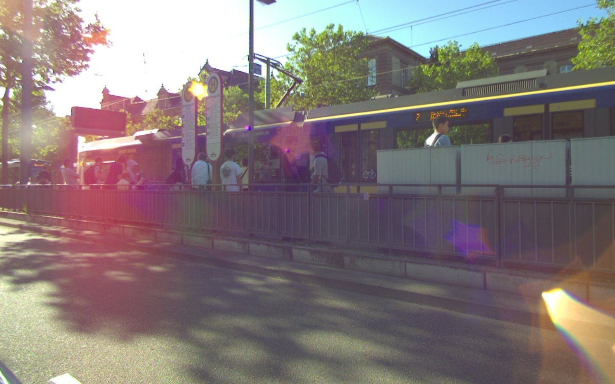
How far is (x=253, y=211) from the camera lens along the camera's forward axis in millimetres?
7167

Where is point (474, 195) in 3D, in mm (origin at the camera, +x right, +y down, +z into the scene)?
(1974, 42, 4770)

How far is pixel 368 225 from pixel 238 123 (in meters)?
8.76

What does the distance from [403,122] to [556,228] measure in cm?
550

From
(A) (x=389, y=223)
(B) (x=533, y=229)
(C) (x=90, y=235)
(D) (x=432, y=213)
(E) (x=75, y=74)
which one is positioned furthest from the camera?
(E) (x=75, y=74)

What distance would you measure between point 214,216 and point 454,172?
471 centimetres

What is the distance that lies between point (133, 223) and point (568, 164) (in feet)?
29.3

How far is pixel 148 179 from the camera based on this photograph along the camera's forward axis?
10.1 meters

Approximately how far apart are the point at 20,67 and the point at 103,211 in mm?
9808

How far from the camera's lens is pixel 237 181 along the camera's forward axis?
876 cm

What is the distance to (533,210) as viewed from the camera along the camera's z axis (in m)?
4.40

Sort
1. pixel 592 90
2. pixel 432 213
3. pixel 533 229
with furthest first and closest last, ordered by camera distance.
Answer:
pixel 592 90 > pixel 432 213 > pixel 533 229

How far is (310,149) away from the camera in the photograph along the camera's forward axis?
20.9 feet

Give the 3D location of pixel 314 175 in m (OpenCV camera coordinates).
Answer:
(0.12, -0.24, 6.29)

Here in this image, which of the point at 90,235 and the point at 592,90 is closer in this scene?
the point at 592,90

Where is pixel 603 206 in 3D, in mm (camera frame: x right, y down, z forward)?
(2945, 140, 3978)

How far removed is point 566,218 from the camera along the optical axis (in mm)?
4213

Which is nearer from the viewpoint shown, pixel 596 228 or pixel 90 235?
pixel 596 228

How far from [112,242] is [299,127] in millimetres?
5390

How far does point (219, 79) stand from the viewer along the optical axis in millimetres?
8108

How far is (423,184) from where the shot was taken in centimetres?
521

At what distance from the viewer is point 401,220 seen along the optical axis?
17.7 ft

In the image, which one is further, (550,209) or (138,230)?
(138,230)
